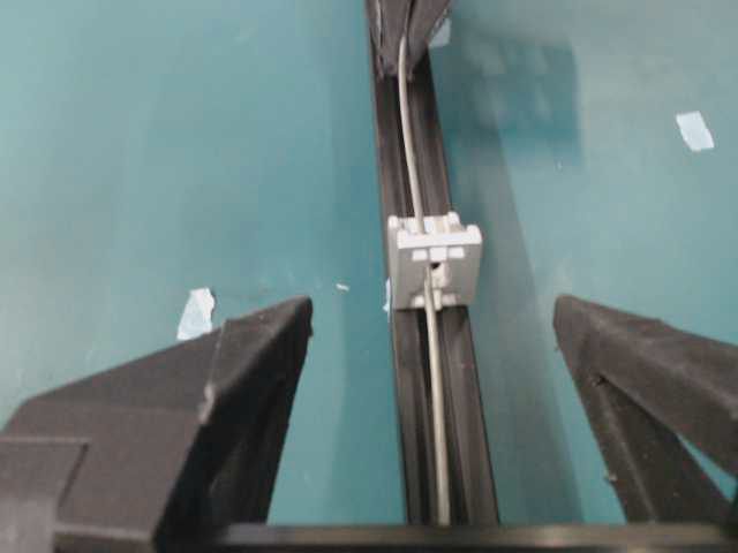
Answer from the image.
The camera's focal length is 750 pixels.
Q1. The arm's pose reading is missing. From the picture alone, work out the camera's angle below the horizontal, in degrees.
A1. 55

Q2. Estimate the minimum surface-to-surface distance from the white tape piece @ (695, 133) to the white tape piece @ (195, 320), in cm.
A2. 17.6

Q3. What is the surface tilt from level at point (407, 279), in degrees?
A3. 88

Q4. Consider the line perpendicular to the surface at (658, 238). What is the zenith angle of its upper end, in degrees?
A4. 0

